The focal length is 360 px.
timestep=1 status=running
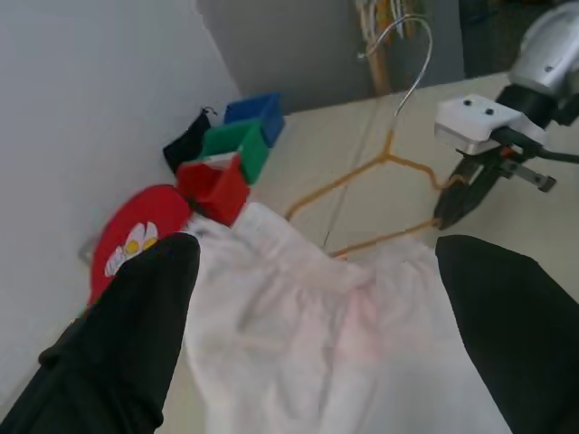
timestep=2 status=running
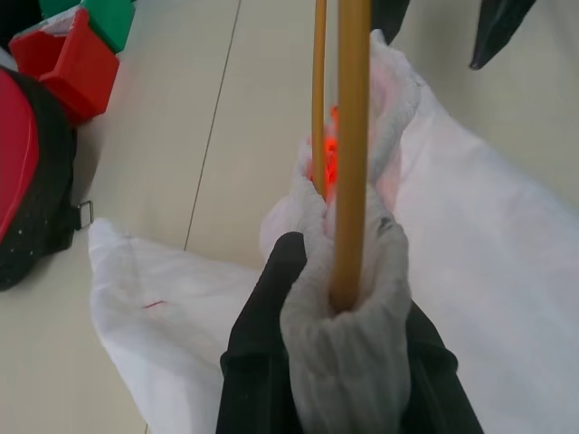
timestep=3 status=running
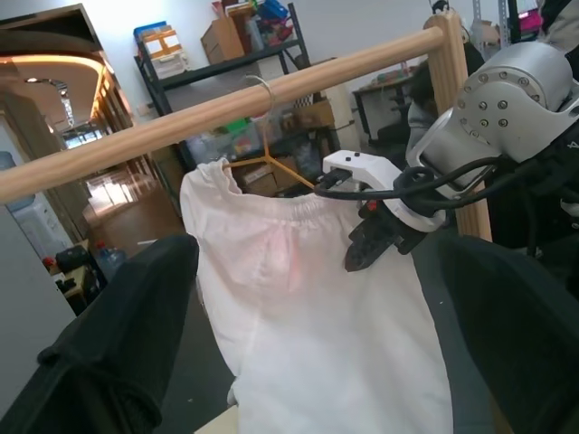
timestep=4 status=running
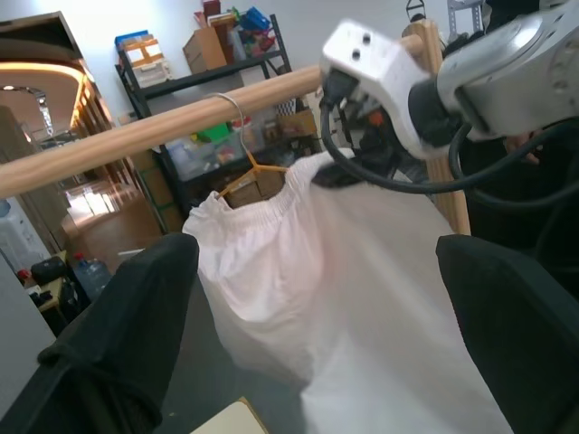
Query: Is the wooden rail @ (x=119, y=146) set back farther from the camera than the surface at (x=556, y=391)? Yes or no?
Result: Yes.
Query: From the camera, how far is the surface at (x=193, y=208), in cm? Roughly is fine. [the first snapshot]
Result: 53 cm.
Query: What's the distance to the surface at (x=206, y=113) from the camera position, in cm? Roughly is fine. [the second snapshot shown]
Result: 40 cm.
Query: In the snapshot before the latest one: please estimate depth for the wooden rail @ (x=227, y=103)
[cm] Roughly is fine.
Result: 41 cm.
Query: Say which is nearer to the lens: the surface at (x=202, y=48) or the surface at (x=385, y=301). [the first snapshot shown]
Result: The surface at (x=385, y=301).
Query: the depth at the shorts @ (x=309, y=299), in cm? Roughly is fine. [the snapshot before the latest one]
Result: 39 cm.
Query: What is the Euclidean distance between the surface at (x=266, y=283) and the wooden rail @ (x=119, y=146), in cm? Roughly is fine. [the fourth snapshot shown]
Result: 21 cm.
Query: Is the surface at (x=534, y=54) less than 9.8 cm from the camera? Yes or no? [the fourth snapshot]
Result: No.
